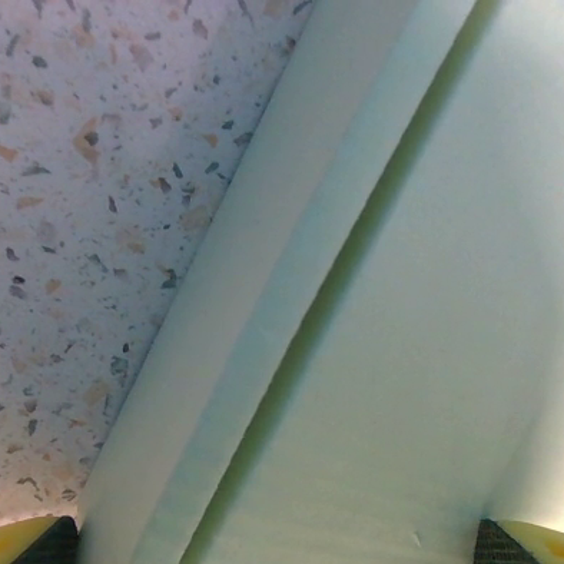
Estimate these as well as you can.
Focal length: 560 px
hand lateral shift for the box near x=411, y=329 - right 0.7 in
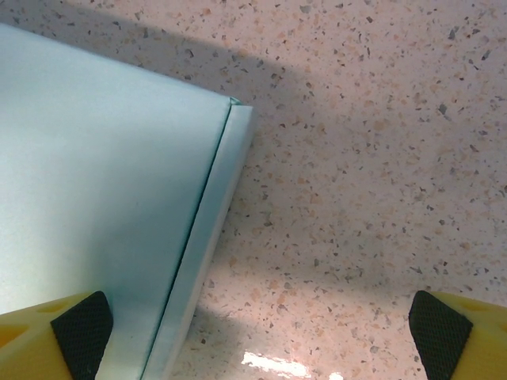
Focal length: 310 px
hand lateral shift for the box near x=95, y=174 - left 2.0 in
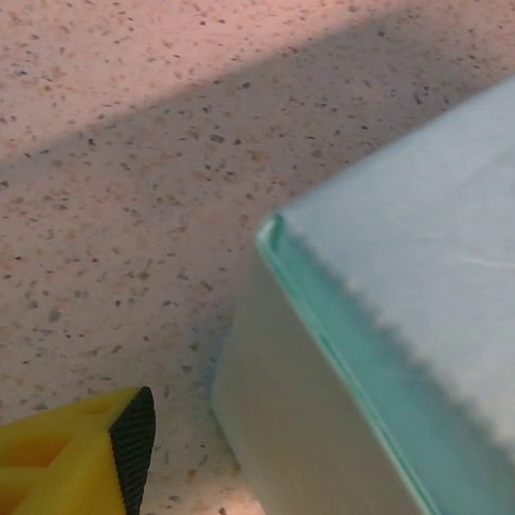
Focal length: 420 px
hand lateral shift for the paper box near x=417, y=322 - right 0.8 in
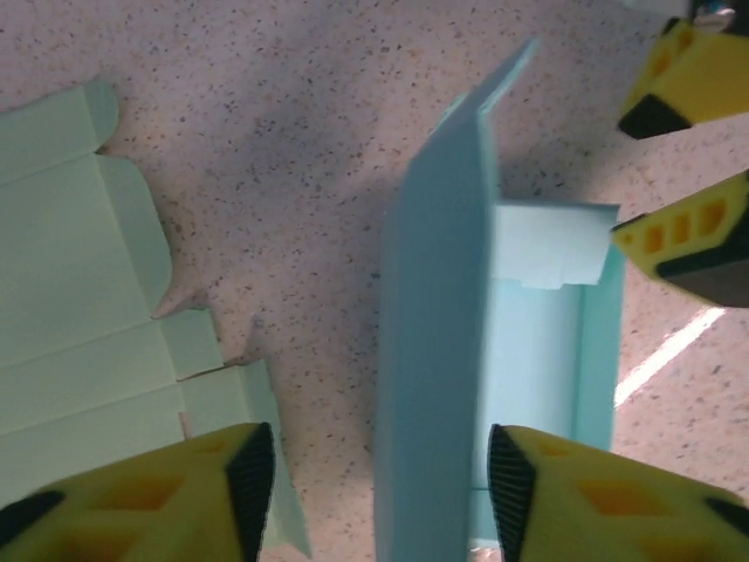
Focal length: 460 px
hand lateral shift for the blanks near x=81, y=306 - left 7.1 in
